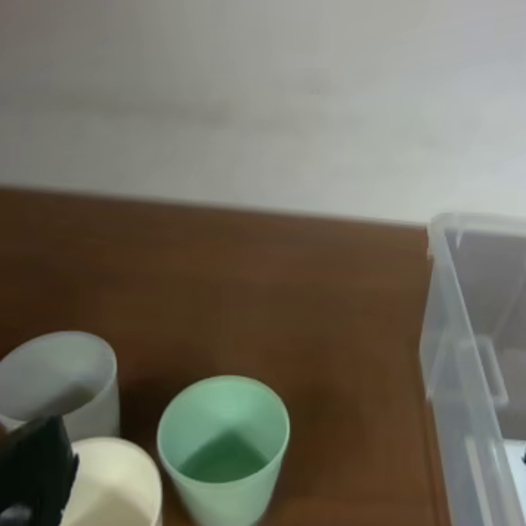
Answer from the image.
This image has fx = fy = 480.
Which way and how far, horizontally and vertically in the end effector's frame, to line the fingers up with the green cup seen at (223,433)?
2.3 inches to the left, 7.3 inches down
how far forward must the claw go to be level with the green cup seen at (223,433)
7.3 inches
